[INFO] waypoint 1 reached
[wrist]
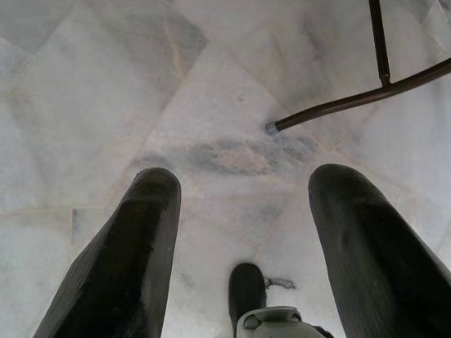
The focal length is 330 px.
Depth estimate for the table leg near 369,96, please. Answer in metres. 0.535 meters
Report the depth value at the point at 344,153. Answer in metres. 0.658 meters
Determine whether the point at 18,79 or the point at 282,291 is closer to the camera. the point at 282,291
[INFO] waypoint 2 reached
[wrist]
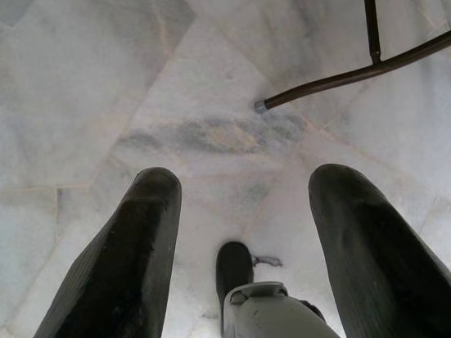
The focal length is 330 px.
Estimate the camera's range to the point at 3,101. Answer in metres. 0.655 meters
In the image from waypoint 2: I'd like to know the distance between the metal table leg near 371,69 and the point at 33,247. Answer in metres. 0.668 meters
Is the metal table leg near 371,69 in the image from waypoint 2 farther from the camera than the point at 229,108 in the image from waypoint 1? no
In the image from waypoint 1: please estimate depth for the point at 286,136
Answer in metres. 0.666 meters
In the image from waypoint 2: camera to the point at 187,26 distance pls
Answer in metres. 0.675 meters
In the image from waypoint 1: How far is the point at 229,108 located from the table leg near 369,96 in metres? 0.266 meters
